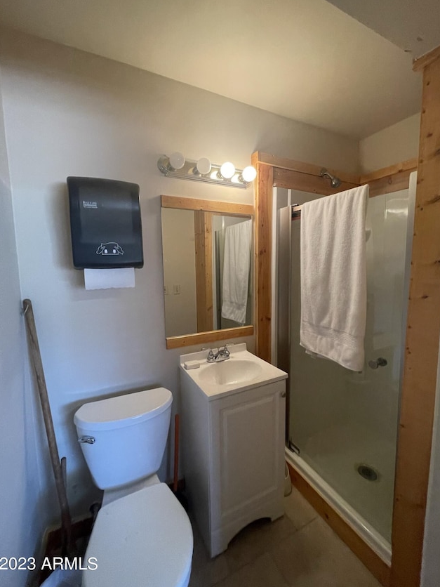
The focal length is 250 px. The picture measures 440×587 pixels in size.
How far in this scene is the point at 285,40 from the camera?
1162 millimetres

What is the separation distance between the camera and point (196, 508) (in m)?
1.40

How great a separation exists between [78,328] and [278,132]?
6.03ft

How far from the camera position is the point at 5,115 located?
1088 millimetres

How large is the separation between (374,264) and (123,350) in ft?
5.78

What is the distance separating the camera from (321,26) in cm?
109

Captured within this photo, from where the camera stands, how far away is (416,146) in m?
1.83

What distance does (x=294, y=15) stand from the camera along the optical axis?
104cm

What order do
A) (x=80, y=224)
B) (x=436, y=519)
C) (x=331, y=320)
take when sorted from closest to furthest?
(x=436, y=519) → (x=80, y=224) → (x=331, y=320)

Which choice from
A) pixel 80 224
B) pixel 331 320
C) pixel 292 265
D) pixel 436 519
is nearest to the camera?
pixel 436 519

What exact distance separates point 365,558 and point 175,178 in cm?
221

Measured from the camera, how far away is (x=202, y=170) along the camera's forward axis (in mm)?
1420

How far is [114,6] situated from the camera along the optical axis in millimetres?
995

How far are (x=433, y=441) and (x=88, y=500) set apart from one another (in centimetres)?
171

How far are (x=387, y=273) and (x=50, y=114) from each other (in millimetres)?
2151

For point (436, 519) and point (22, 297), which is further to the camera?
point (22, 297)

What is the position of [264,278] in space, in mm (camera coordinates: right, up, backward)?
(319, 109, -1763)

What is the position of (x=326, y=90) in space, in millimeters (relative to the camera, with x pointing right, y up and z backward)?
(665, 1261, -1515)

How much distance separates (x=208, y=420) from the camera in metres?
1.20

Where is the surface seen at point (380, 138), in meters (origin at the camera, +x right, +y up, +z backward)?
(1.34, 1.29, -2.02)

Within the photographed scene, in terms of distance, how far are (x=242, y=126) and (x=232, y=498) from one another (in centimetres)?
222
